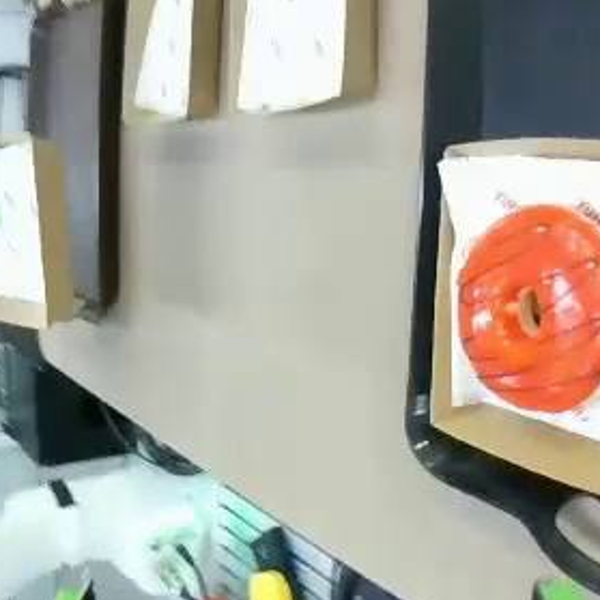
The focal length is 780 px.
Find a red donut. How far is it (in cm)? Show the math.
Pixel: (547, 295)
Edge pixels: (547, 207), (547, 411)
Size in pixels = 411 - 207 = 204 px
Physical size ≈ 9.1 cm
Depth = focal length × physical size / size in pixels = 780 × 9.1 / 204 = 34.8 cm
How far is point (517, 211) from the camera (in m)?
0.339
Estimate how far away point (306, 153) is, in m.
0.523
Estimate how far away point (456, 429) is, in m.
0.389
